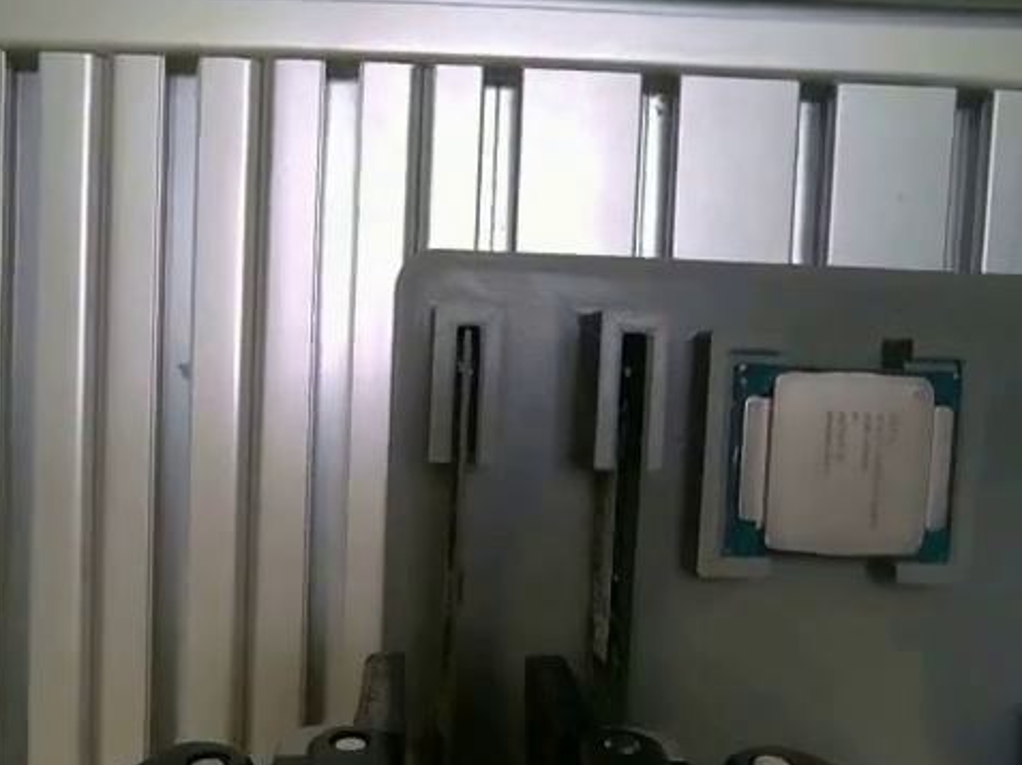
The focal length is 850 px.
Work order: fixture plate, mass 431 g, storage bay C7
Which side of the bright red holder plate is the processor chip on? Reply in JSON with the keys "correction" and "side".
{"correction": "the holder plate is grey, not bright red", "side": "right"}

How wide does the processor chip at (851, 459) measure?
About 5.2 cm.

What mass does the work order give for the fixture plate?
431 g

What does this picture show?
A processor chip sits in a grey holder with two narrow slots beside it, on a grooved metal surface, with dark gripper parts at the bottom edge.

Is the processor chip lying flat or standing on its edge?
Lying flat

